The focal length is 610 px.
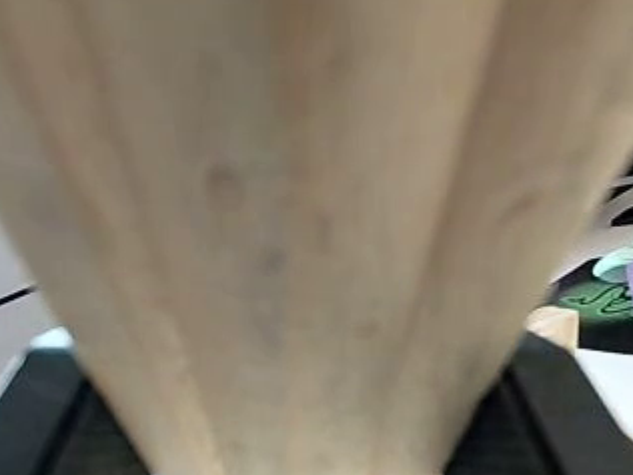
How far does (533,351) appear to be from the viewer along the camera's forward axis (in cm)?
7.3

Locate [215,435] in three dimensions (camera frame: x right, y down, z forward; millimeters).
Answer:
(-12, 23, 69)

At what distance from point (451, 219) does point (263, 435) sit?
0.03 meters

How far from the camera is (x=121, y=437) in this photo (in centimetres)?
7.1

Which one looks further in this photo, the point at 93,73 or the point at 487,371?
the point at 487,371

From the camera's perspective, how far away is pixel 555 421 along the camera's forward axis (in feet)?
0.21

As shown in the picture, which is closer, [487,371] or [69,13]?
[69,13]

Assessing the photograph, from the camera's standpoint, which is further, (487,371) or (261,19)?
(487,371)

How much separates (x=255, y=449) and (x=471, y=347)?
28mm

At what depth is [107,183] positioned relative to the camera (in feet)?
0.17

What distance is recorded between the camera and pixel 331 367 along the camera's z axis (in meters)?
0.06

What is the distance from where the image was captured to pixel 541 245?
0.191 feet

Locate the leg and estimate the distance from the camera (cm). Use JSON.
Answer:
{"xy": [231, 97], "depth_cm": 4.6}

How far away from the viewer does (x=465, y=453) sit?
0.08m

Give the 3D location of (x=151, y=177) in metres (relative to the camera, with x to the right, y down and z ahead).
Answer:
(-0.014, -0.005, 0.050)

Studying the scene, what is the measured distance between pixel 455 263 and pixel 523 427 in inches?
0.82

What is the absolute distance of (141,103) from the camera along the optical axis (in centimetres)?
4.6
